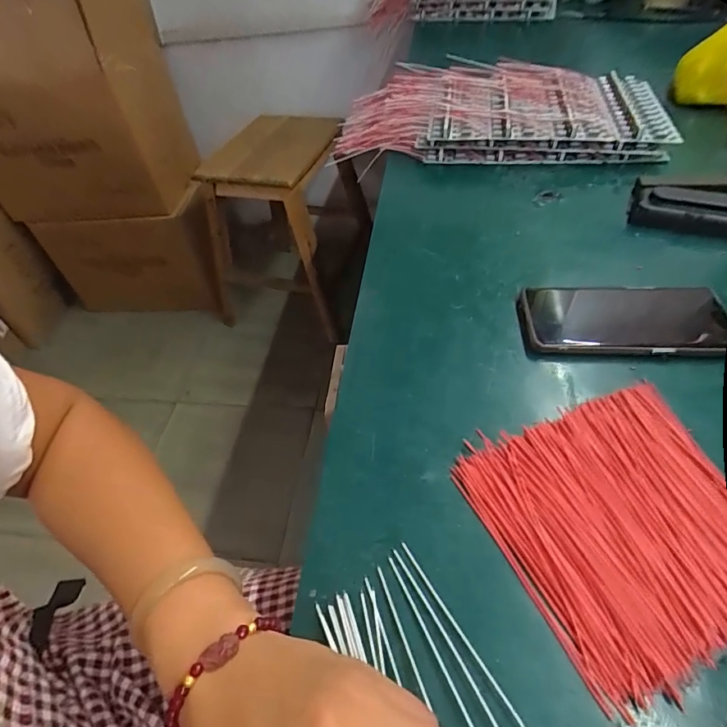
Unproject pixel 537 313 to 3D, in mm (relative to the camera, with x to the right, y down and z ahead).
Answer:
(146, -42, 388)

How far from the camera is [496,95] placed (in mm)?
611

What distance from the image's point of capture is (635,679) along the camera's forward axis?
0.230m

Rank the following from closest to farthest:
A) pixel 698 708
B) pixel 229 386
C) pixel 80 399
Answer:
1. pixel 698 708
2. pixel 80 399
3. pixel 229 386

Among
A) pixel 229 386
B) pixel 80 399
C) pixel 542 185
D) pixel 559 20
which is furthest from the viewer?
pixel 229 386

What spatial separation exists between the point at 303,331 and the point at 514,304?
0.922 meters

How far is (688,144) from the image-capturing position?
0.575 metres

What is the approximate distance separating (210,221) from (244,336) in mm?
334

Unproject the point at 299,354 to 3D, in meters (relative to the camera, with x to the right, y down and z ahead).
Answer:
(-0.176, -0.024, 1.269)

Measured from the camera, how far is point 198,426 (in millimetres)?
1240

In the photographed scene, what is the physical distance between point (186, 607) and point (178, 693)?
3.7cm

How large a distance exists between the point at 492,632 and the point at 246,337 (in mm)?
1226

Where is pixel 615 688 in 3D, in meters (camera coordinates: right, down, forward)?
(0.127, 0.163, 0.233)

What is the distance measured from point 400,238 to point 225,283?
38.15 inches

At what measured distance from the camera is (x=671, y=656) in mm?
232

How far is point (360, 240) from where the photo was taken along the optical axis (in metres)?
1.544

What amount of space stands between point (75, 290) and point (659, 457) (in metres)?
1.679

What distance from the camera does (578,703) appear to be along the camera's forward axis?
0.760ft

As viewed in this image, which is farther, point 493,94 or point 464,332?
point 493,94

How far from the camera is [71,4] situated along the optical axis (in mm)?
947

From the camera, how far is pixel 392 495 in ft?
1.009

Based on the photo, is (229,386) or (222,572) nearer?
(222,572)

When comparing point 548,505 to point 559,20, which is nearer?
point 548,505
